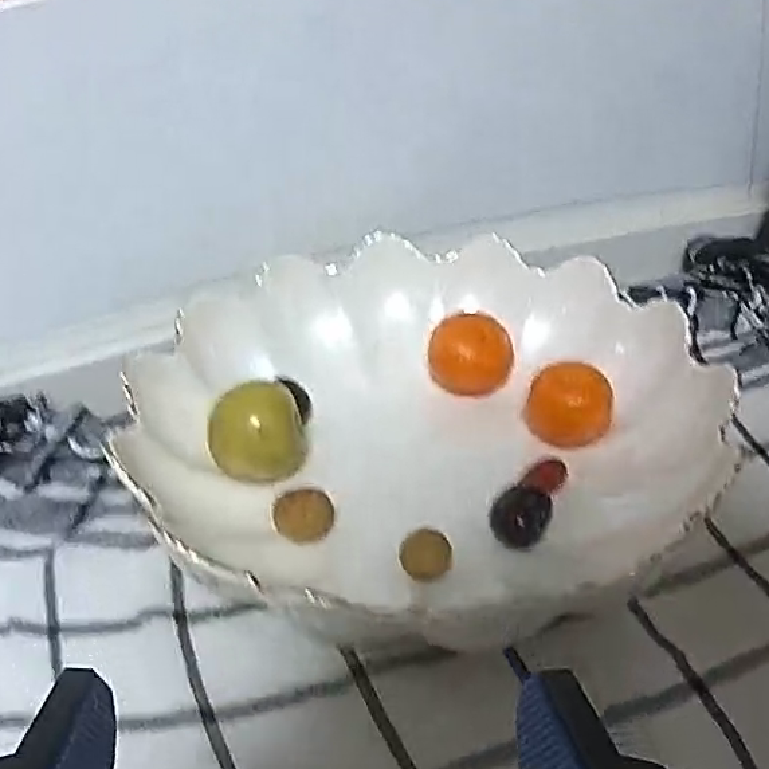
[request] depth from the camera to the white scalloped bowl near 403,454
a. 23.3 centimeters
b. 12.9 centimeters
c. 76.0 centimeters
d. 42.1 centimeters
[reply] d. 42.1 centimeters
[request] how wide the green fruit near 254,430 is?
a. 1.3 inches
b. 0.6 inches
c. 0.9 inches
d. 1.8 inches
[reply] d. 1.8 inches
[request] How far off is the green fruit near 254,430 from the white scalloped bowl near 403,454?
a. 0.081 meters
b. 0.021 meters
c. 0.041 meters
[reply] a. 0.081 meters
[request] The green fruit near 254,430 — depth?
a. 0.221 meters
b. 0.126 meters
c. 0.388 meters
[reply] c. 0.388 meters
